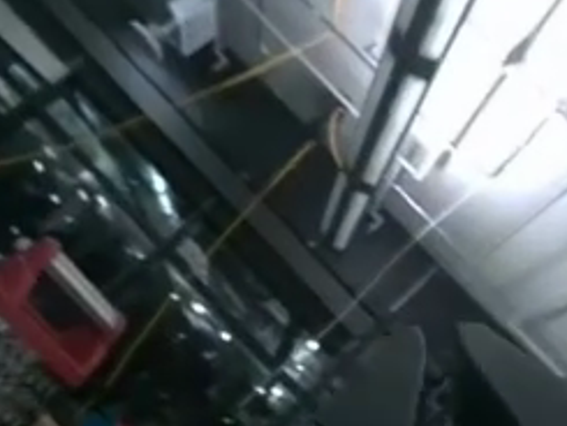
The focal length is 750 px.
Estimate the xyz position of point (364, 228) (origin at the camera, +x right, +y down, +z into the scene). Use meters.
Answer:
(0.480, 0.089, 4.340)

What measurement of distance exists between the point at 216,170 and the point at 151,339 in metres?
1.063

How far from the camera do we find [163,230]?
4.566 m

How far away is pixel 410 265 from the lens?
441.7cm

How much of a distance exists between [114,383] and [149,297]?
520 millimetres

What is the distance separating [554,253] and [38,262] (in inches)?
122.01

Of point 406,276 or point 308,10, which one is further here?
point 406,276

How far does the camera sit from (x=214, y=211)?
4567 mm

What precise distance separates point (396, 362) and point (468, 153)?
11.293ft

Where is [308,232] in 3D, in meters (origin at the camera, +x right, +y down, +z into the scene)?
(0.165, 0.119, 4.502)

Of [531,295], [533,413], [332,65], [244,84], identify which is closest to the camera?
[533,413]

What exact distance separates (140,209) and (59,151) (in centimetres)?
61.1

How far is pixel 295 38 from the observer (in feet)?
13.836

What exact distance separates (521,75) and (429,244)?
159.8 cm

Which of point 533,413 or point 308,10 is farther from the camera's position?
point 308,10

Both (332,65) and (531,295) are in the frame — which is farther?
(332,65)

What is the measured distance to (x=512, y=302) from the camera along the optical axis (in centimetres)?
395.8

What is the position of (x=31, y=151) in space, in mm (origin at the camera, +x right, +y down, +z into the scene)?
(-1505, -369, 4754)

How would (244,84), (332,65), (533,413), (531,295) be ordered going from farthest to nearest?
(244,84) > (332,65) > (531,295) > (533,413)

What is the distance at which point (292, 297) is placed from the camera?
4.434m

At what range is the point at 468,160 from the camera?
3439mm

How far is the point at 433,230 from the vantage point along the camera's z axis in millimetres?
4088

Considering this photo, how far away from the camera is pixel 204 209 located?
15.004 ft
